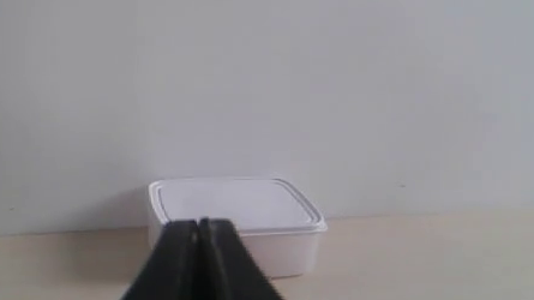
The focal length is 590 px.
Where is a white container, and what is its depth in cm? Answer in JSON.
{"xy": [274, 221], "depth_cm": 62.6}
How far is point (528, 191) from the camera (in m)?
0.850
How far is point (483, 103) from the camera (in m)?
0.772
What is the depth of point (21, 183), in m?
0.669
